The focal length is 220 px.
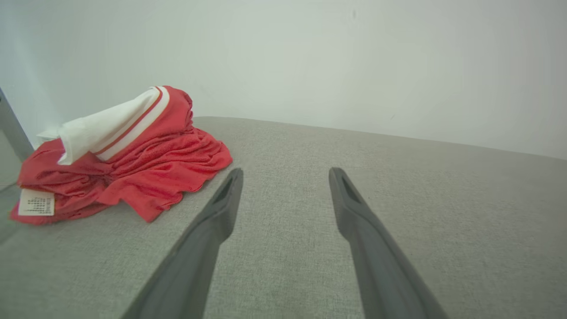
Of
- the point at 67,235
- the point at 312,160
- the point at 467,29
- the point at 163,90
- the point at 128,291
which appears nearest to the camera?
the point at 128,291

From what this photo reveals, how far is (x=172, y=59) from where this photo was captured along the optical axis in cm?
61.1

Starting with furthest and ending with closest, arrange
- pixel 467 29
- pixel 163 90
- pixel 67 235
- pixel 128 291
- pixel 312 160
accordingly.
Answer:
pixel 467 29
pixel 312 160
pixel 163 90
pixel 67 235
pixel 128 291

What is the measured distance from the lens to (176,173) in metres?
0.255

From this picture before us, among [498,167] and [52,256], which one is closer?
[52,256]

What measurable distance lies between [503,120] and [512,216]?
535 mm

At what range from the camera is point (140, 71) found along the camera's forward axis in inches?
25.07

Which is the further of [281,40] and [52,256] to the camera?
[281,40]

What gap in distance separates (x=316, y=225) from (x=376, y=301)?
18.1cm

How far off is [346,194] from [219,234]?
5.3 centimetres

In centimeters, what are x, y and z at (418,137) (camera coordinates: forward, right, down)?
(66.2, 42.0, -10.0)

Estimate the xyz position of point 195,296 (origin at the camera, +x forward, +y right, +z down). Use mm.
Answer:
(62, -26, 37)

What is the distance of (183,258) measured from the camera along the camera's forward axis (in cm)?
6.3

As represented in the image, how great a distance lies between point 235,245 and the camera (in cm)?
21.7

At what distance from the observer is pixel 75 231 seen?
0.224 m

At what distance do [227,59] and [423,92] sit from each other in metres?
0.560

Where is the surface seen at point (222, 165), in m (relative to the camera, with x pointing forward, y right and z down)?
(0.309, -0.088, -0.007)

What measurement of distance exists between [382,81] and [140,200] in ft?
2.063

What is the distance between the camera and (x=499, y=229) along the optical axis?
0.248 m

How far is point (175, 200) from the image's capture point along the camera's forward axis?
251 mm

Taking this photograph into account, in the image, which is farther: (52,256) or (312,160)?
(312,160)

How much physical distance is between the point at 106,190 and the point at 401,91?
69.0cm

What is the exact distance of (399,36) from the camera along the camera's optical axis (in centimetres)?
53.4
